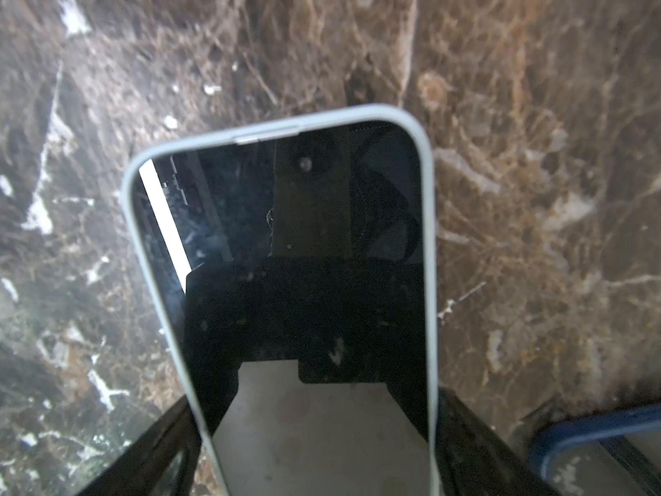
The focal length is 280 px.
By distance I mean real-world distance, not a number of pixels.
> Say how far the spot at (621, 156) is from the spot at (175, 339).
5.4 in
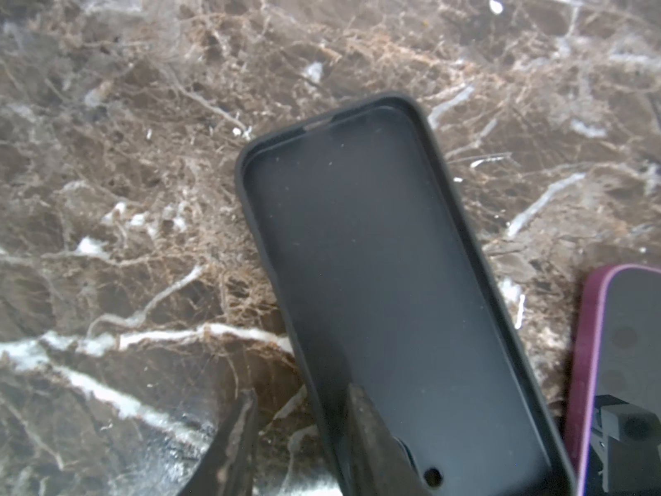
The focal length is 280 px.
> Say how far the spot at (276, 275) is from the spot at (134, 195).
2.4 in
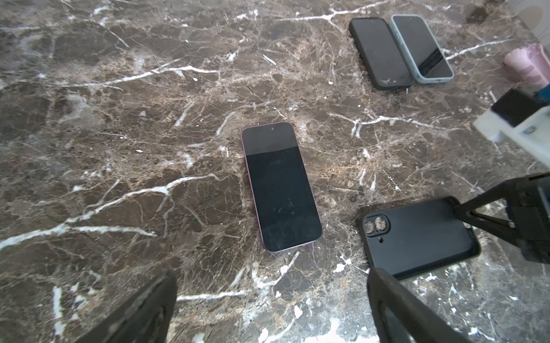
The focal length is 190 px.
> Say how far the spot at (94, 103) is from the spot at (196, 25).
7.4 in
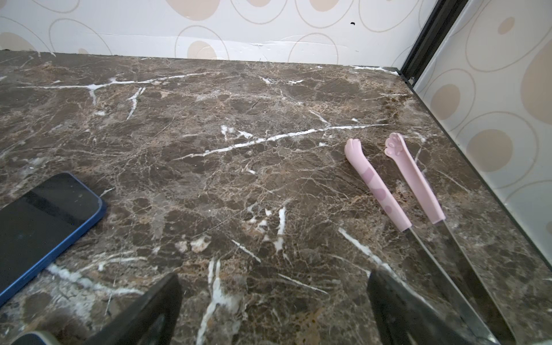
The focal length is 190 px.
> Say how far the spot at (370, 27) is from the spot at (401, 81).
4.4 in
